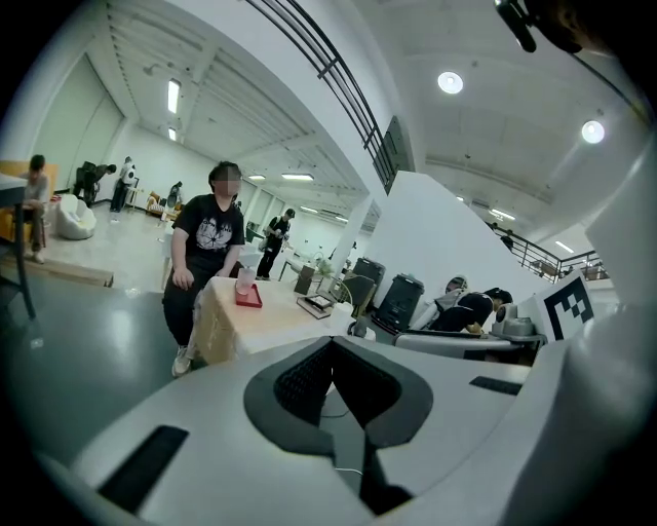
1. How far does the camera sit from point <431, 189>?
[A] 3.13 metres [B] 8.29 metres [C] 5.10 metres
A
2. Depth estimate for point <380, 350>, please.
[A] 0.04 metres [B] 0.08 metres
B
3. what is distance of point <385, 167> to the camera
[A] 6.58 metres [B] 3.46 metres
B
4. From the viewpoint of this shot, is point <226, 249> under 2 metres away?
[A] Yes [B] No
A
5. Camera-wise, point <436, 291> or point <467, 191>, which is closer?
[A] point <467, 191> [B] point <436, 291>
B
